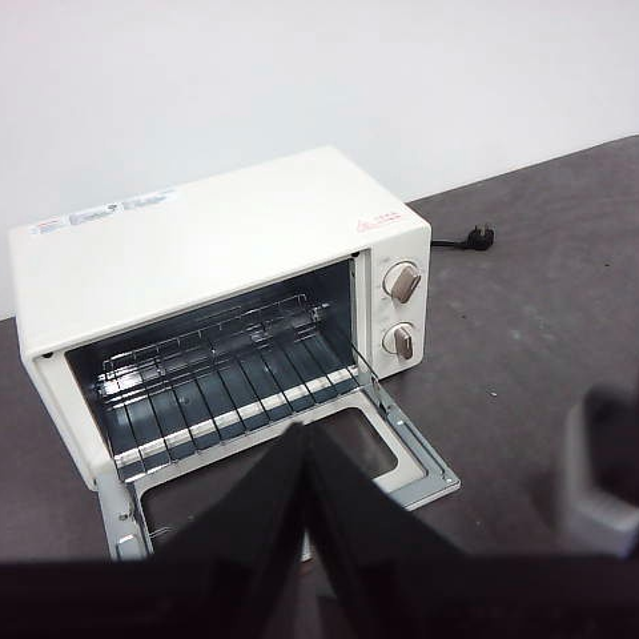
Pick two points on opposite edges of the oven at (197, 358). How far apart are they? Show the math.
Real size ≈ 36.1 cm
Endpoints: (35, 387), (424, 319)
Size in the image = sqrt((424 - 35)^2 + (387 - 319)^2) = 395 px
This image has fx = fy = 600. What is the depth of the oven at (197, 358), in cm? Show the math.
Depth = focal length * real size / size in the image = 600 * 36.1 / 395 = 54.8 cm
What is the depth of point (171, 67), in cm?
72.8
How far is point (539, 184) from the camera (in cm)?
98.2
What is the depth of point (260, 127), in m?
0.815
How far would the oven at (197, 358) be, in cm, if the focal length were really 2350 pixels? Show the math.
Depth = focal length * real size / size in the image = 2350 * 36.1 / 395 = 214.8 cm
